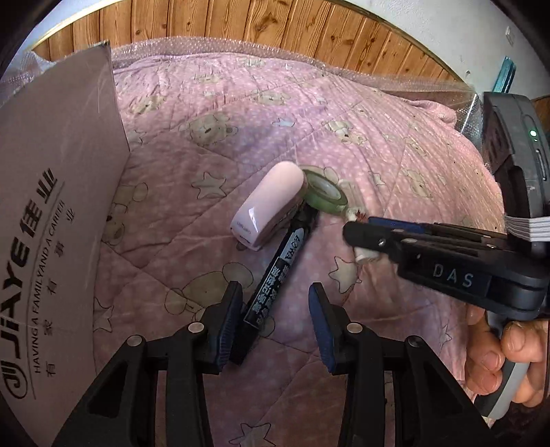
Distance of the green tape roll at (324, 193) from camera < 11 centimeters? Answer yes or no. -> no
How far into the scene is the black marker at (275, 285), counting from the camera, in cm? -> It's 12.3 centimeters away.
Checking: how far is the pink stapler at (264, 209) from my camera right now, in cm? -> Close to 12.6 centimeters.
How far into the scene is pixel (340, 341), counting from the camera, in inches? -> Roughly 2.8 inches from the viewpoint.
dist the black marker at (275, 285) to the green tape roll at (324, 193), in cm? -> Around 8.8 centimeters, point to point.
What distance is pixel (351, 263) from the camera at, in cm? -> Looks like 15.2 centimeters.
